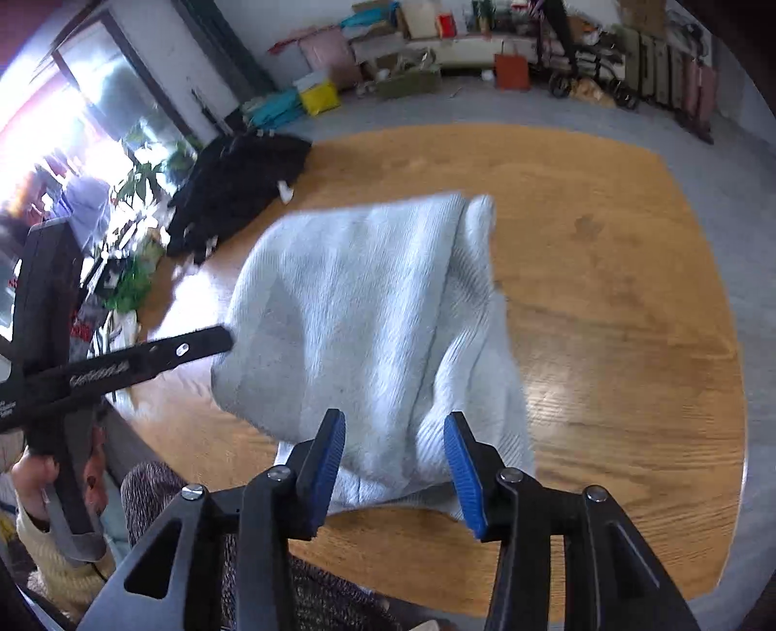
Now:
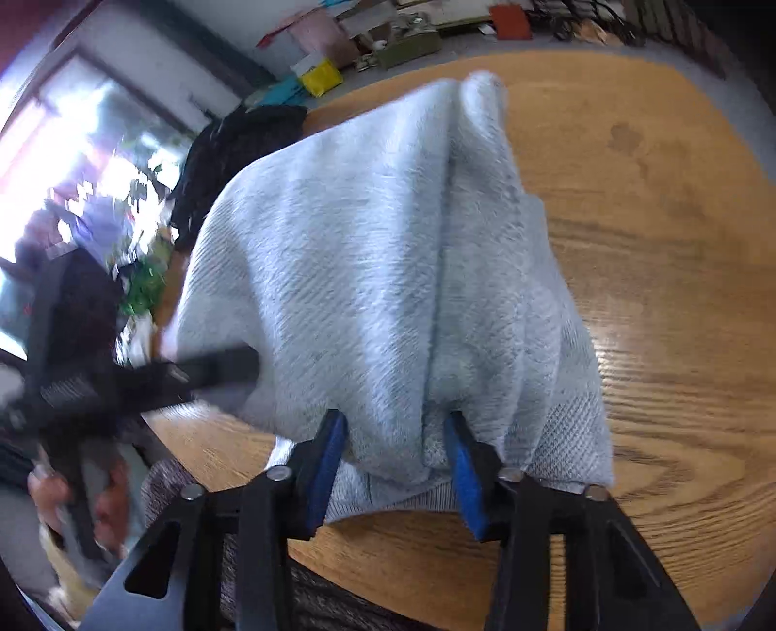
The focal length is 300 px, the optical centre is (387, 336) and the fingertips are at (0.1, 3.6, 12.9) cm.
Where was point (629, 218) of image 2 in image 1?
[574, 303]
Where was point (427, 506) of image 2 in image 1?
[406, 505]
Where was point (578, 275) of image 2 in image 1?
[523, 348]
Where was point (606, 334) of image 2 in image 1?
[537, 391]
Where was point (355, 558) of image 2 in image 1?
[340, 547]
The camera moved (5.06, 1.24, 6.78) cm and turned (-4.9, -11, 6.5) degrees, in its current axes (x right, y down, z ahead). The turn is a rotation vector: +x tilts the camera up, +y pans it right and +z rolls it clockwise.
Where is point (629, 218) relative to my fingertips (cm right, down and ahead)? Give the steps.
In image 1: (574, 303)
Lens distortion: too large to triangulate
Depth by eye ≈ 16.1 cm
Right of the camera ≈ 18.7 cm
Down from the camera ≈ -9.2 cm
Offset = (right, down, depth) - fingertips = (18.7, -9.2, 16.1) - (0.1, 3.6, 12.9) = (18.6, -12.8, 3.2) cm
Between the fingers? no
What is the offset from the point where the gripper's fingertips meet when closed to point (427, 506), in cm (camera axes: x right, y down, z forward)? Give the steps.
In image 1: (406, 505)
Lens distortion: significant, but it mostly cancels in the depth
Without the rotation = (406, 505) rotated by (4.9, 11, -6.5) degrees = (481, 472)
Parallax in x = 481 - 427 = 54 px
Pixels from centre = 481 - 387 = 94 px
Depth = (focal length × move right - pixels from centre × move ahead) / parallax = (300 × 5.06 - 94 × 6.78) / 54 = (1518 - 637.32) / 54 = 880.68 / 54 = 16.3 cm
Right of the camera ≈ 2.5 cm
Down from the camera ≈ 10.5 cm
Offset = (right, down, depth) - fingertips = (2.5, 10.5, 16.3) - (0.1, 3.6, 12.9) = (2.4, 6.9, 3.4) cm
Between the fingers? no
